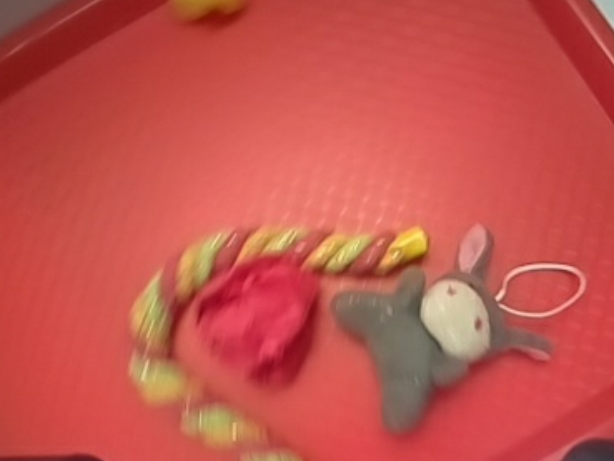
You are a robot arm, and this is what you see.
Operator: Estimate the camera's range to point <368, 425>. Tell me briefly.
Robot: About 238 mm.
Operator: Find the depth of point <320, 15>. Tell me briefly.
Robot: Roughly 280 mm from the viewpoint.
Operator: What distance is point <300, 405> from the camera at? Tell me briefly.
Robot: Roughly 242 mm from the viewpoint.
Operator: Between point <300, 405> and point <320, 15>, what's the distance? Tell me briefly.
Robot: It's about 188 mm.
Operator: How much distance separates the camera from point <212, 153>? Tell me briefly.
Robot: About 271 mm.
